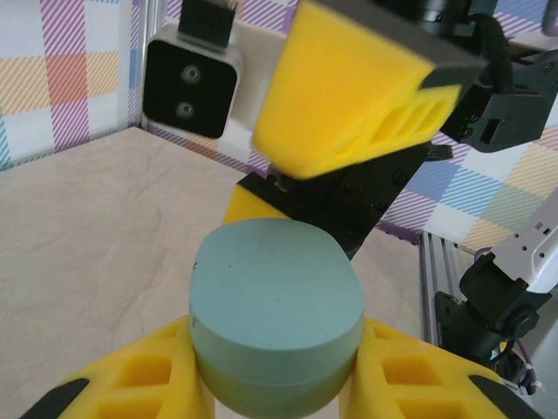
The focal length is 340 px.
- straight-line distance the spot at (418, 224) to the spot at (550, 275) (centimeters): 39.3
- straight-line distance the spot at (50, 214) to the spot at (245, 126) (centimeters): 45.1
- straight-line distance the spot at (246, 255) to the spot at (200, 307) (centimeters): 1.7
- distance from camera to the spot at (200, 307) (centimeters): 6.6
